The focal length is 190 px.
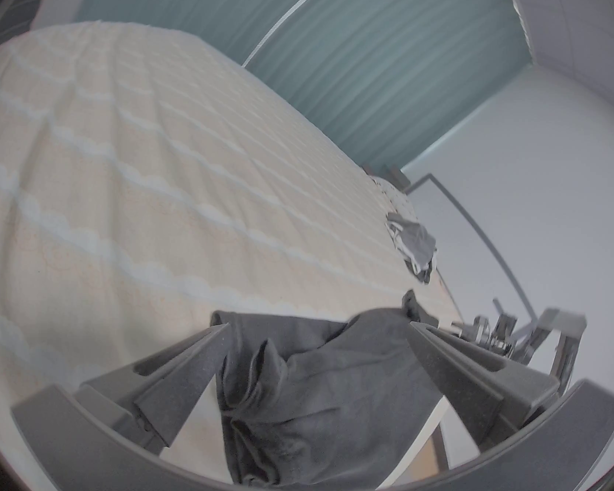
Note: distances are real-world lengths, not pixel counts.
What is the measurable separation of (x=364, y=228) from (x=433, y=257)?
0.553m

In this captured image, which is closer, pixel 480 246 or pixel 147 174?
pixel 147 174

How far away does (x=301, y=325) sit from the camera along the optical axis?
17.2cm

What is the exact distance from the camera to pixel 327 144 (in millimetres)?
930

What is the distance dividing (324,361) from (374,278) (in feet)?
0.802

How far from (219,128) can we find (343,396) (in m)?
0.391

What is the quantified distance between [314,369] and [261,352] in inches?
2.23

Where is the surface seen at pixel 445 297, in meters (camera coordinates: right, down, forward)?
(0.831, 0.328, 0.977)

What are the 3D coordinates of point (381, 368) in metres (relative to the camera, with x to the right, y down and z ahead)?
(0.093, 0.160, 0.213)

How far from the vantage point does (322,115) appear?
1336 millimetres

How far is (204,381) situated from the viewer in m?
0.069

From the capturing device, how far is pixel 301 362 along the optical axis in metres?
0.149

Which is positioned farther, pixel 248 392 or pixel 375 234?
pixel 375 234

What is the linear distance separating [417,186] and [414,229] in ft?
4.121

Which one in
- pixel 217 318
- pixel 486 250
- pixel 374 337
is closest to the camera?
pixel 217 318

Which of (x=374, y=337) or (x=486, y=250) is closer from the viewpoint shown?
(x=374, y=337)

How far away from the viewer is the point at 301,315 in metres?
0.189

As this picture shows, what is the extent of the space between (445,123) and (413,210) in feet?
3.259

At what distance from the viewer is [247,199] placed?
0.737 ft

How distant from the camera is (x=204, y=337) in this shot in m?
0.078

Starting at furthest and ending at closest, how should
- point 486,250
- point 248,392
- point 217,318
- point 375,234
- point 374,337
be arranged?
point 486,250 > point 375,234 > point 374,337 > point 217,318 > point 248,392

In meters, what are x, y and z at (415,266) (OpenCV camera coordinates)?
(0.401, 0.082, 0.647)

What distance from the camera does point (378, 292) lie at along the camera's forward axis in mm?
351
